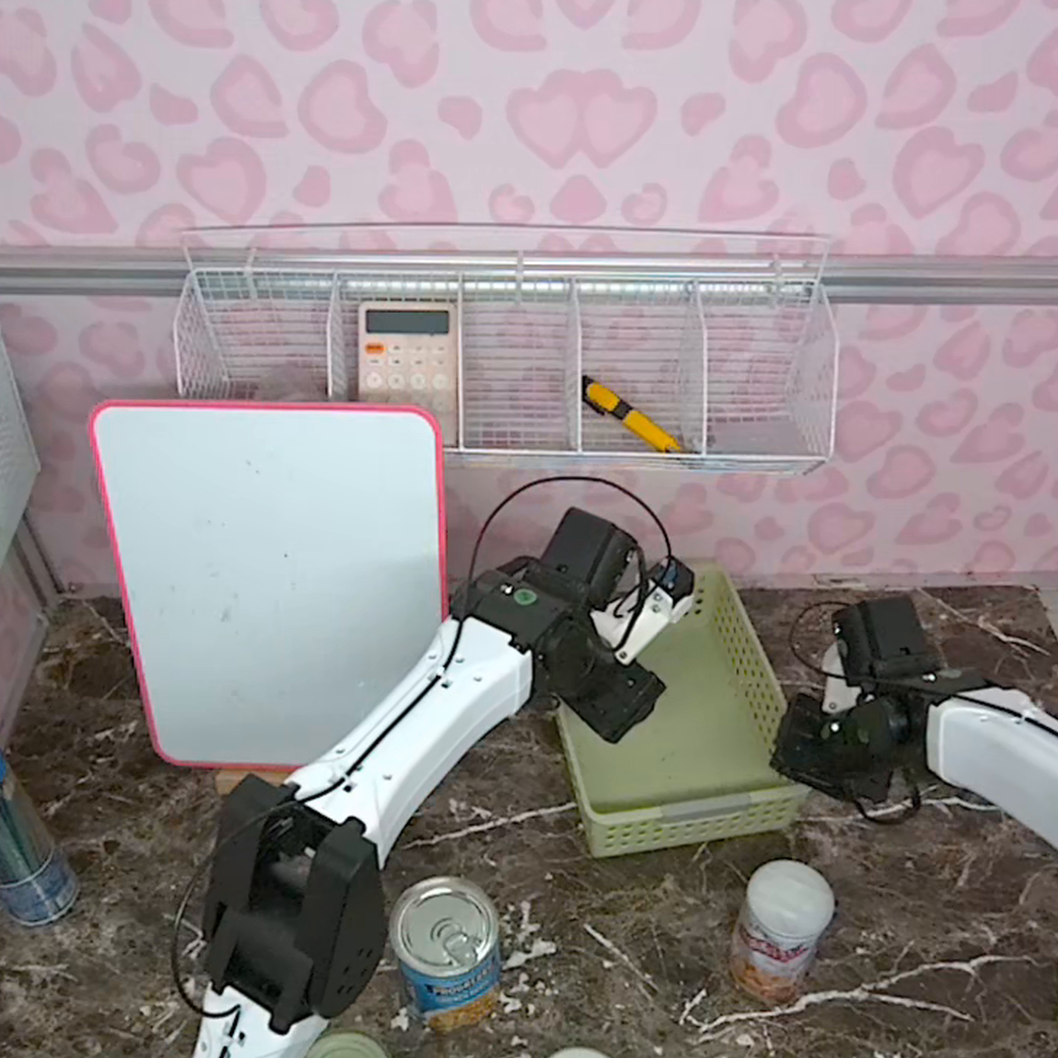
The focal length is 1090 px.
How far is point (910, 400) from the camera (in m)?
1.093
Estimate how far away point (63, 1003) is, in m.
0.928
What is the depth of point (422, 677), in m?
0.676
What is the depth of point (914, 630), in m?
0.814
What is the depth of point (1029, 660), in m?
1.165
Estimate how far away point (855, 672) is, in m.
0.838
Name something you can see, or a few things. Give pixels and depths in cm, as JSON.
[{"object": "pink can white lid", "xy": [789, 903], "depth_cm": 84.9}, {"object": "yellow black utility knife", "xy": [603, 398], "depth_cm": 100.8}, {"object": "white orange calculator", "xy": [407, 346], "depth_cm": 96.5}]
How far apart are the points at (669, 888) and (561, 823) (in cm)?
11.9
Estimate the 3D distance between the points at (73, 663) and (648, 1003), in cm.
70.7
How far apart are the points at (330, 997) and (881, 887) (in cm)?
58.1
